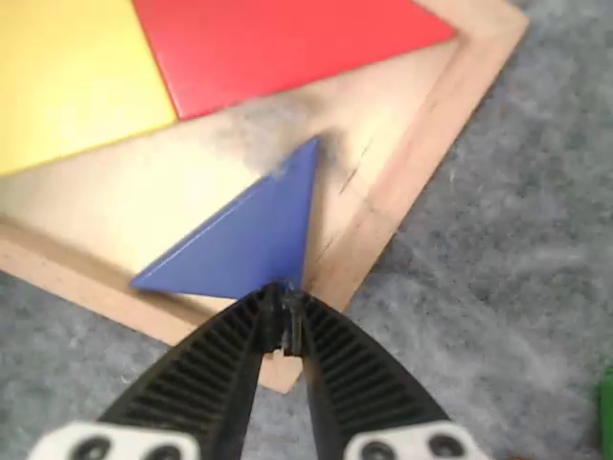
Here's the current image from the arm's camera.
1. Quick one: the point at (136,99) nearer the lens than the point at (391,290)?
Yes
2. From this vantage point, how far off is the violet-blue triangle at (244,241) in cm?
12.4 centimetres
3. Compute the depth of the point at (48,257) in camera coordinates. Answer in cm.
12.0 centimetres
